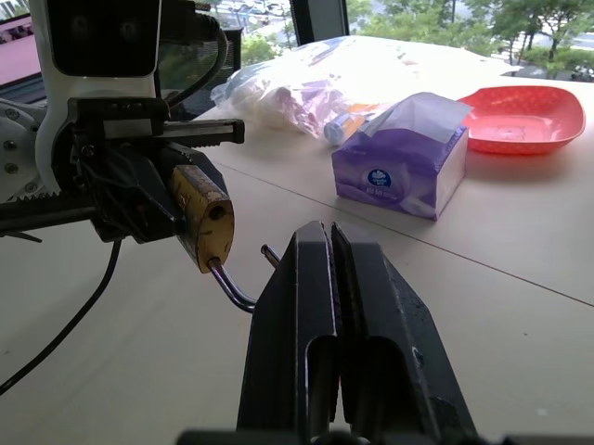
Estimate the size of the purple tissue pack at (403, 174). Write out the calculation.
Physical size: about 14.3 cm
Opposite edges: (335, 177), (464, 172)
Size in the image = sqrt((464 - 335)^2 + (177 - 172)^2) = 129 px
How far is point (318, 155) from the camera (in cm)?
53.0
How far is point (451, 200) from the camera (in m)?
0.39
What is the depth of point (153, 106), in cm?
16.8
